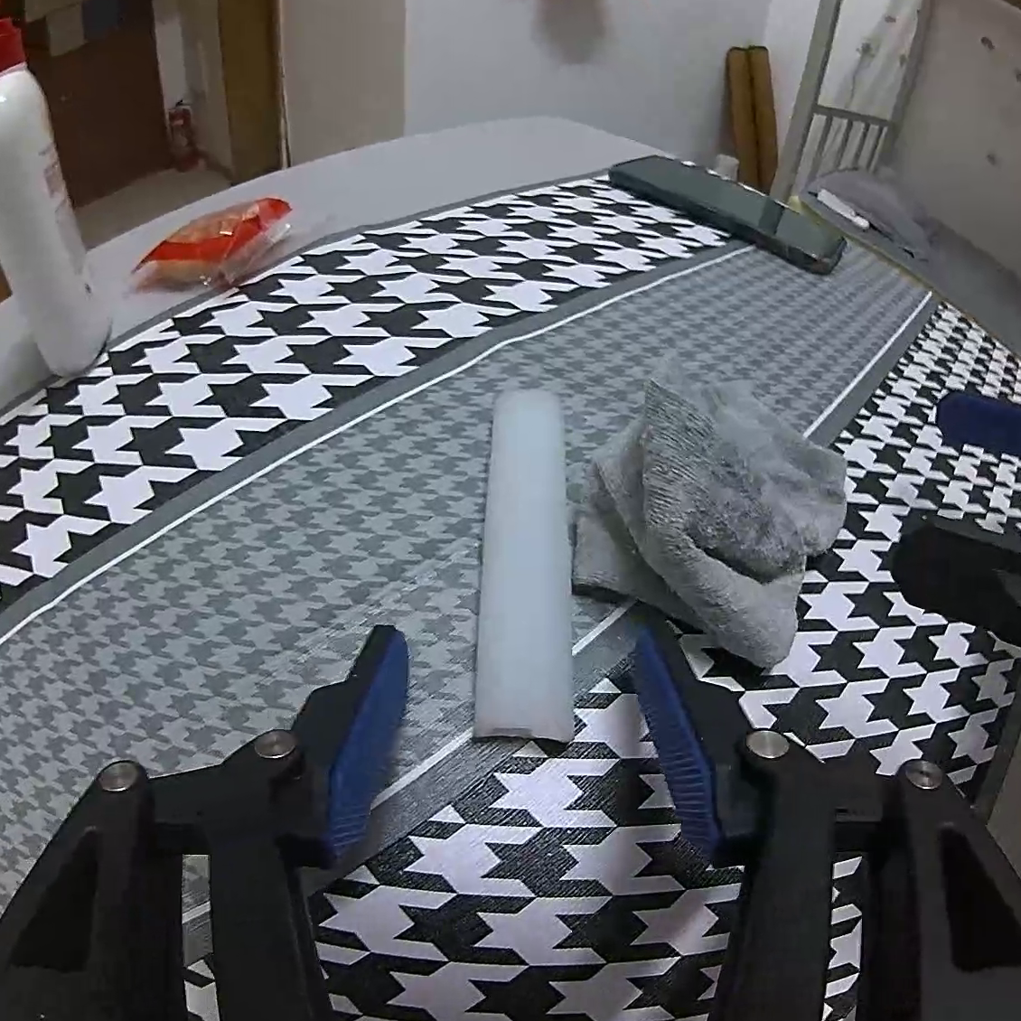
Prompt: To bring the crumpled grey sock at x=715, y=515 into the middle of the view after focusing on the red snack packet at x=218, y=244, should I tell the operator to pan left or right?
Response: right

Prompt: In a NumPy image array indexed as img[row, col] with row 0 at the top, is the row index of the dark phone larger than that of the pale translucent bar?
Response: no

Prompt: If the photo were flipped upside down, which of the pale translucent bar or the dark phone would end up nearer the top edge?
Response: the pale translucent bar

Prompt: A shout from the camera bounces off each object. Which of the pale translucent bar or the dark phone sends its echo back slower?
Response: the dark phone

Prompt: Setting something down next to the red snack packet at x=218, y=244 but not between the red snack packet at x=218, y=244 and the pale translucent bar, which side of the red snack packet at x=218, y=244 should it go, right or left?
Response: left

Prompt: Does moving the crumpled grey sock at x=715, y=515 to the image centre require decreasing its x-coordinate?
Response: yes

